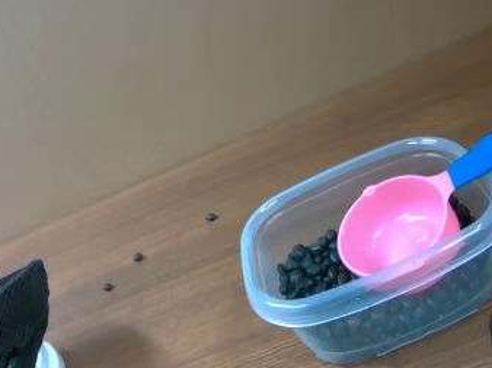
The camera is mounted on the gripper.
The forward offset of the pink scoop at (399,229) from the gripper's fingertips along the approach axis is 17.1 centimeters.
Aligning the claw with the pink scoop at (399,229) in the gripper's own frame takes 7.6 centimeters right and 11.5 centimeters down.
